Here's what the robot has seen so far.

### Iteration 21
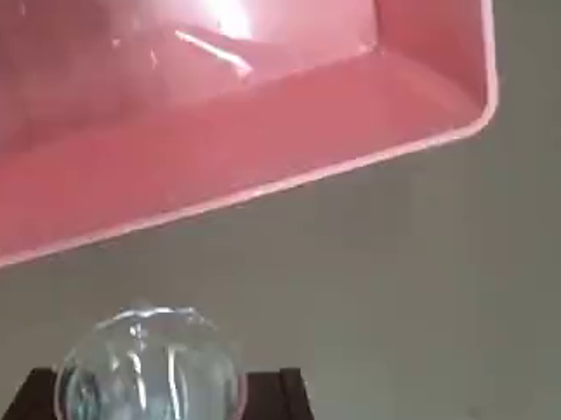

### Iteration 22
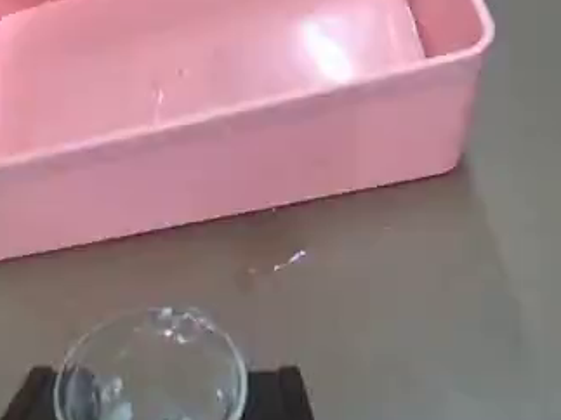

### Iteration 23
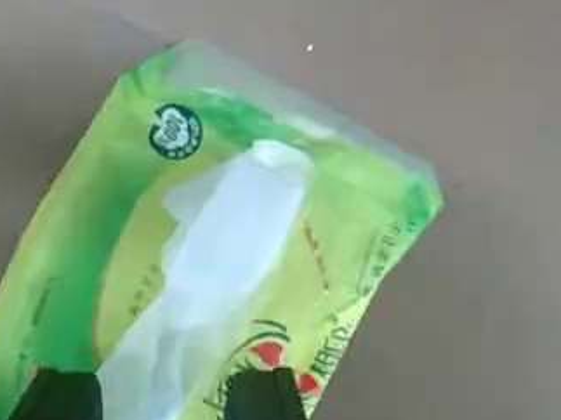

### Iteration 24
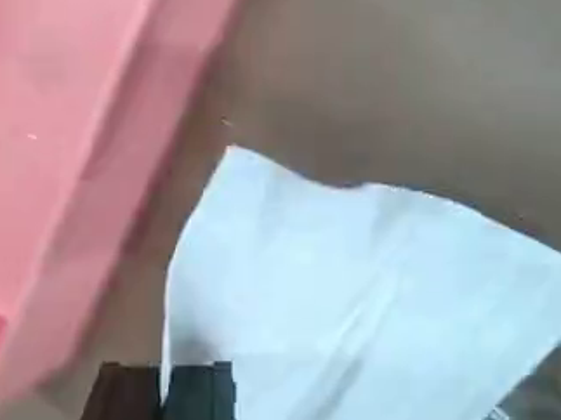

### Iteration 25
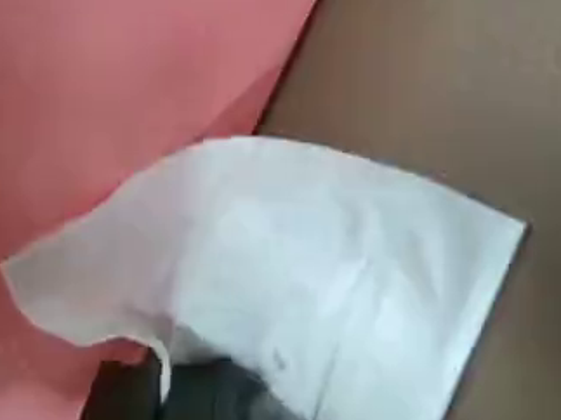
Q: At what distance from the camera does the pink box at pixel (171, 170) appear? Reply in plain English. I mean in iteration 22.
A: Estimated at 32.2 cm.

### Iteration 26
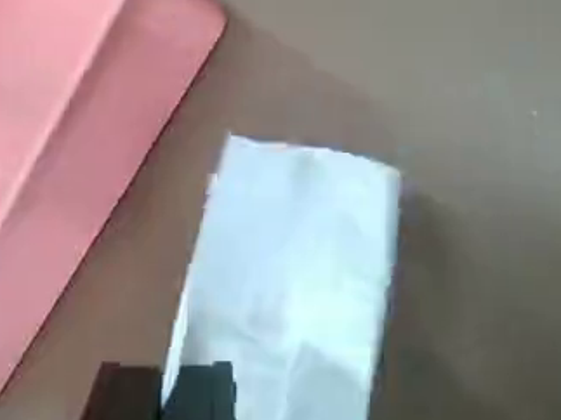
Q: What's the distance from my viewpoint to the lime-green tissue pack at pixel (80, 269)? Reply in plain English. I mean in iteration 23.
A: It's about 18.5 cm away.
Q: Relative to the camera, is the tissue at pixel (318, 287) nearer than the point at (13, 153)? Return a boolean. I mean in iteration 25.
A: false
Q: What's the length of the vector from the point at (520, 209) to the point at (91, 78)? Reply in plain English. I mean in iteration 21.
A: I get 26.8 cm.
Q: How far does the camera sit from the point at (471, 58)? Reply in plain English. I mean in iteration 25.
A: 13.9 cm.
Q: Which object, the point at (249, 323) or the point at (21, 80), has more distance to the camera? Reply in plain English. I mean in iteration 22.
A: The point at (21, 80) is deeper.
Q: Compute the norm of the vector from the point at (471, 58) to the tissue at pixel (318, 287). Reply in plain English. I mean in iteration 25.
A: 5.8 cm or so.
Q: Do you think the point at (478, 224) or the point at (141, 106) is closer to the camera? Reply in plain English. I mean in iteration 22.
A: The point at (478, 224).
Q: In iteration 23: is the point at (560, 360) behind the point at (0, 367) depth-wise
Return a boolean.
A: true
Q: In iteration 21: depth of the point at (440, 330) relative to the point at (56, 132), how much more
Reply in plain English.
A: Roughly 12.4 cm.
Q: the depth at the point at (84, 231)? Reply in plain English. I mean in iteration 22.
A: Roughly 36.9 cm from the viewpoint.
